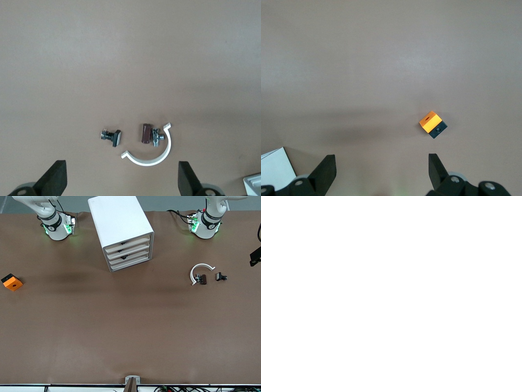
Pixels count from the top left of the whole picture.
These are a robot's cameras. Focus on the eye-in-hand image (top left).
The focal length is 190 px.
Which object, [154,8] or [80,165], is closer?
[154,8]

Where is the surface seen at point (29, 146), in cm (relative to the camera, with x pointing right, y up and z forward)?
(-36.3, -17.4, 68.0)

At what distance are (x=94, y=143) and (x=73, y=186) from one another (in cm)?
19.4

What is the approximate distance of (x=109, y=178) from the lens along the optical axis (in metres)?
0.682

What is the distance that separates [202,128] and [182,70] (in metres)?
0.206

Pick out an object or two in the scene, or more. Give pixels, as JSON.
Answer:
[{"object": "white C-shaped ring", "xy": [154, 154]}]

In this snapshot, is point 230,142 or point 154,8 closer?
point 154,8

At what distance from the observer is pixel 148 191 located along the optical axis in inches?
26.80

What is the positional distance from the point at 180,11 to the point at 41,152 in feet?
2.173

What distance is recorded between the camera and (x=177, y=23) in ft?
1.855

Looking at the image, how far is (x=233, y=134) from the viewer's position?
61.9 cm

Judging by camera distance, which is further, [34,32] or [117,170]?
[117,170]

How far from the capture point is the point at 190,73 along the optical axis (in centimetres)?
59.1

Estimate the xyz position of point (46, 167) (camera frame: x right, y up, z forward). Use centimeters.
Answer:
(-30.7, -25.3, 69.1)

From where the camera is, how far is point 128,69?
0.603m

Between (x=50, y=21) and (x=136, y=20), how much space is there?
26.9 centimetres

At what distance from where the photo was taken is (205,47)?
57.3 centimetres

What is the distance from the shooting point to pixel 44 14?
1.931 feet
